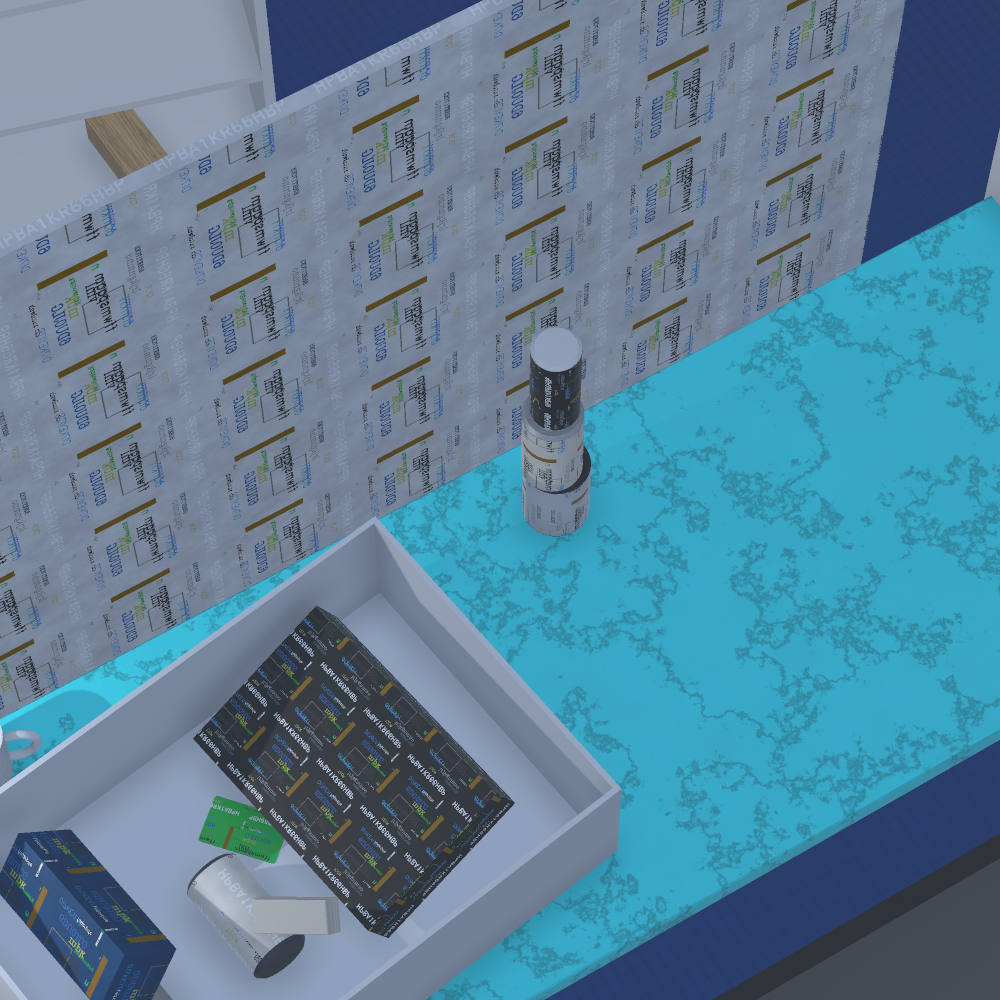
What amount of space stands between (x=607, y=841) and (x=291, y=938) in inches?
13.50

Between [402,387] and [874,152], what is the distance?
0.674 m

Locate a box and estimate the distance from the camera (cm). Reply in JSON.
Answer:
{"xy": [353, 772], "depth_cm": 364.7}

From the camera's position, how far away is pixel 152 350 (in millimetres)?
3809

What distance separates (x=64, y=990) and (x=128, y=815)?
0.663 feet

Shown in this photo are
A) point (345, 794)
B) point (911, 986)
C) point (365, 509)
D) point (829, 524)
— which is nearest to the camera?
point (911, 986)

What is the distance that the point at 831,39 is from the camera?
4074 millimetres

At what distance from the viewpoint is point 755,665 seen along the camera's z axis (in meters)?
3.816

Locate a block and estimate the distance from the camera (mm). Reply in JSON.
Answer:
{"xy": [296, 915], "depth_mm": 3555}

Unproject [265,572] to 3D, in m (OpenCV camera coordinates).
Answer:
(-0.292, 0.090, 4.402)

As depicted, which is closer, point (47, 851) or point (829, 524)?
point (47, 851)

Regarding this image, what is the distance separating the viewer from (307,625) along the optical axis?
3709 millimetres

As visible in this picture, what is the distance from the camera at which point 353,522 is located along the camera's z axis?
4.423 m

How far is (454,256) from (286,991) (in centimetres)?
87.8

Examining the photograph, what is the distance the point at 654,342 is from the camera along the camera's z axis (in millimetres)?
4474

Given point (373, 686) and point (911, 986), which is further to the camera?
point (373, 686)

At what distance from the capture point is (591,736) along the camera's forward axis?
3779 millimetres

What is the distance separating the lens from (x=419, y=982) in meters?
3.585

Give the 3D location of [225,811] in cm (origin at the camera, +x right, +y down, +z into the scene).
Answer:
(-29.0, 32.9, 373.7)
